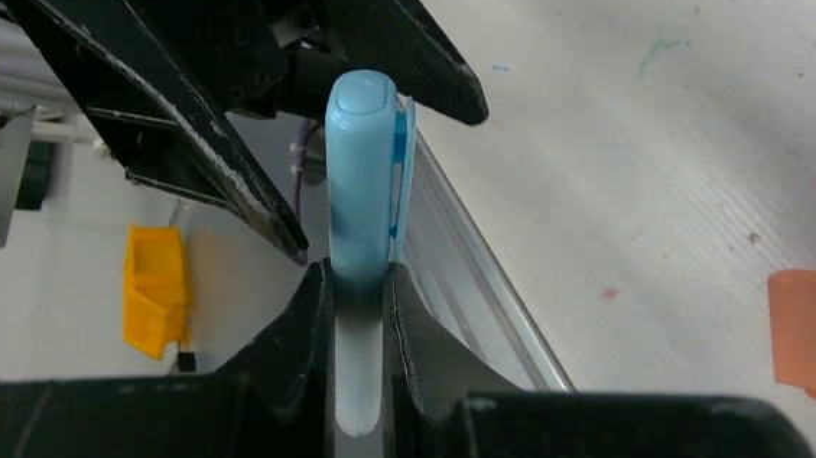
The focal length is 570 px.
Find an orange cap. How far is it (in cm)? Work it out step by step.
Pixel: (792, 288)
Opposite edges: (792, 270), (792, 385)
Span in pixels = 385 - 270 = 115 px
True span ≈ 3.9 cm
Distance = focal length × true span / span in pixels = 570 × 3.9 / 115 = 19.3 cm
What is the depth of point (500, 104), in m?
0.367
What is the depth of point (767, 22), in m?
0.237
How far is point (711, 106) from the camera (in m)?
0.251
